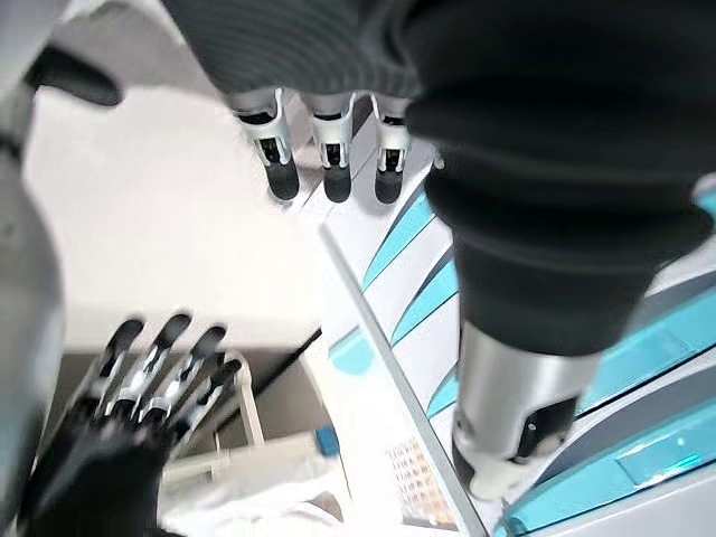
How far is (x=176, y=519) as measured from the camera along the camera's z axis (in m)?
0.97

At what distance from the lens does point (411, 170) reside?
545 mm

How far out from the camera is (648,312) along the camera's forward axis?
31.6 centimetres

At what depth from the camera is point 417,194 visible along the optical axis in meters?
0.53

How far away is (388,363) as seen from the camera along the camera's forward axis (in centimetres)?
53.2

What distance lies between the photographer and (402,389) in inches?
19.99

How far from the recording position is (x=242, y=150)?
2.497 ft

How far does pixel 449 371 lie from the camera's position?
45.3 cm
